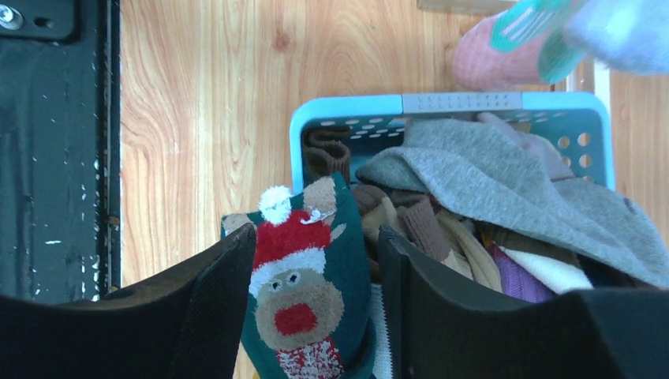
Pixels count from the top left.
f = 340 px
To move the basket at column 565, row 116 farther from the middle of the picture, which way would it have to go, left or right? right
Relative to the gripper in the camera image, which side does the pink sock at column 488, row 70 occupy, left or right? right
